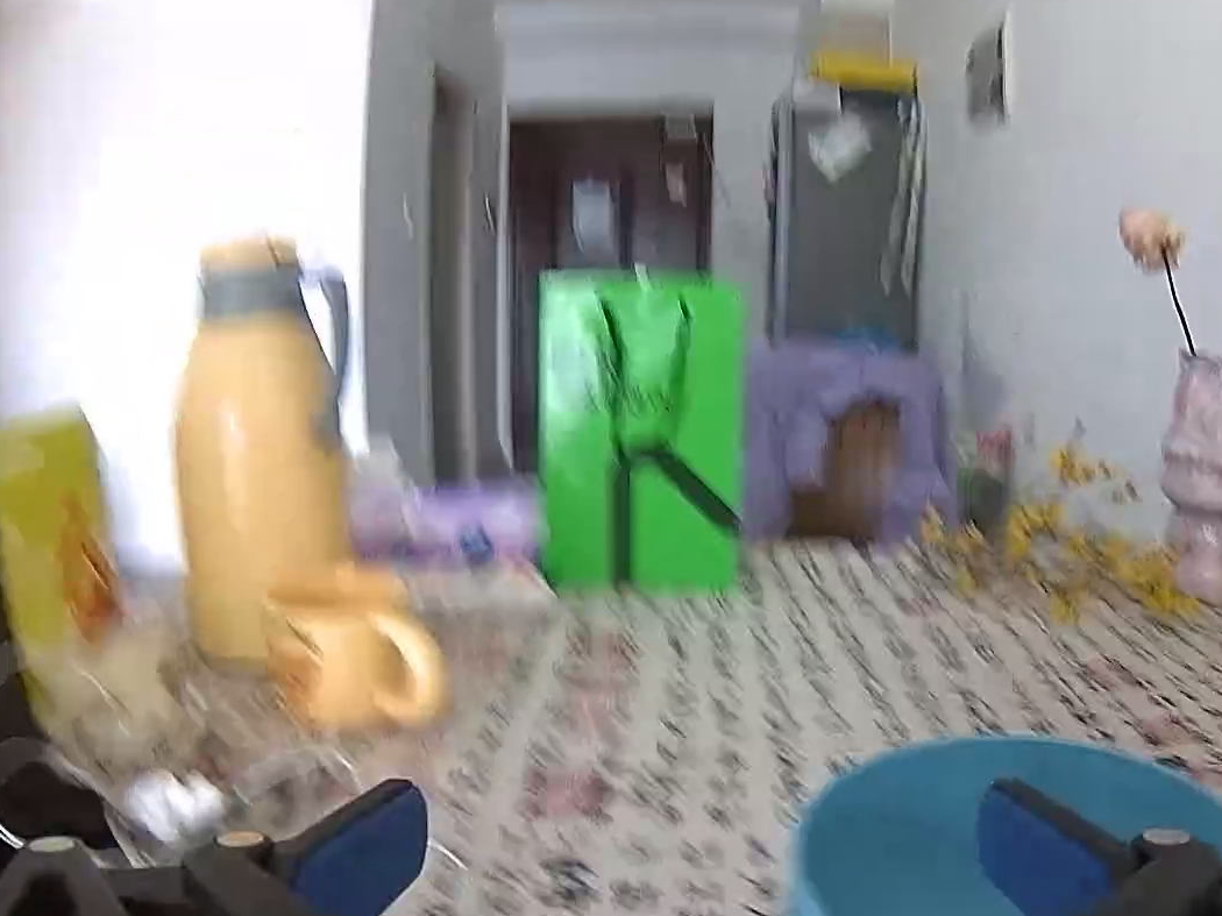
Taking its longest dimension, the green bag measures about 26.6 cm.
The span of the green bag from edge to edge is 17.0 cm.
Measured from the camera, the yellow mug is 48.4 cm away.
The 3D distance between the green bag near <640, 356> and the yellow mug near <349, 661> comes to 36.0 cm.
